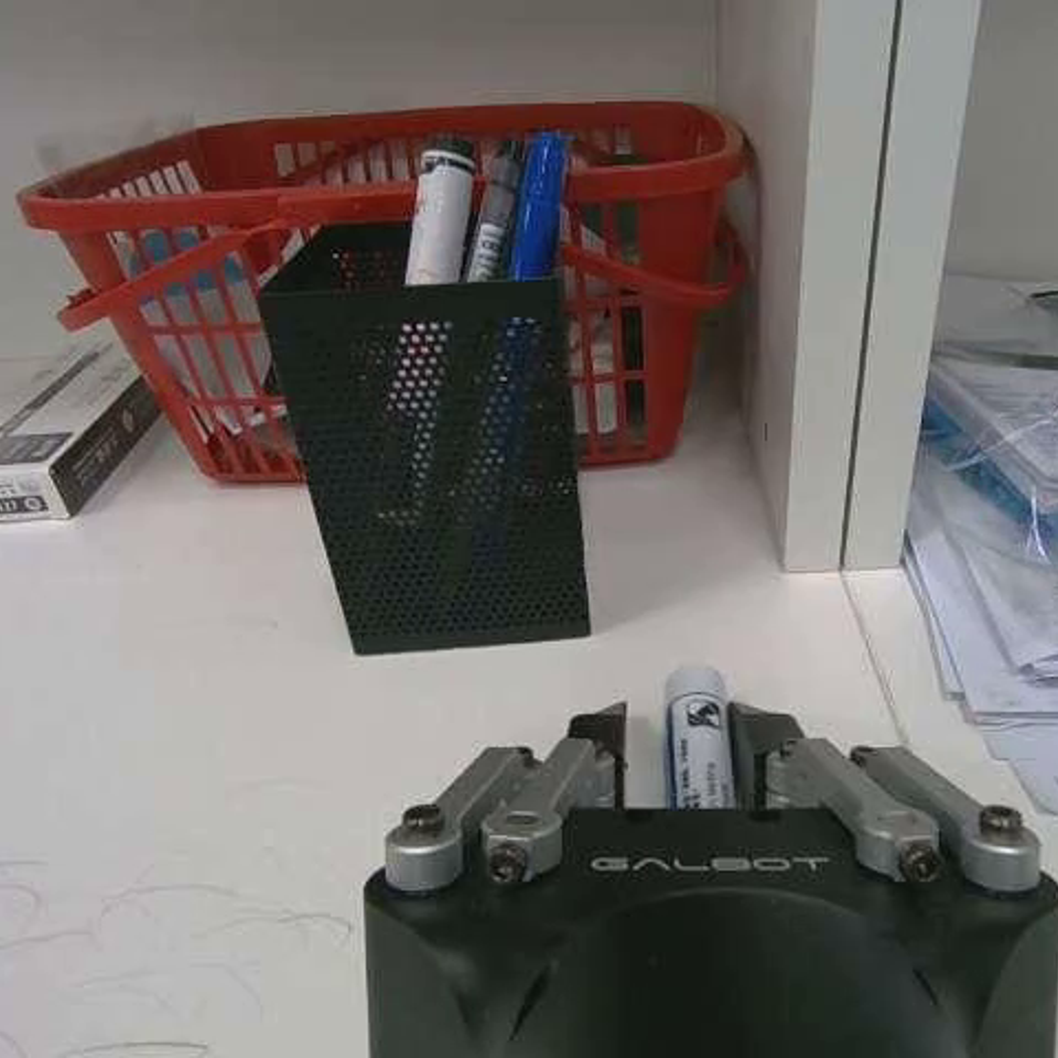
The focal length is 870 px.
(1) Please work out how wide the pen cup is. In centimetres, please.
Solution: about 7.0 cm
(2) Longest visible extent of the pen cup? In centimetres, please.
Solution: about 13.0 cm
(3) Which of the red basket and the small box at (34, 457) is at the greater distance from the camera?
Solution: the small box
(4) Using depth, how far is the red basket at (175, 225) from the small box at (34, 457)? In centimetres, please.
Solution: about 12.9 cm
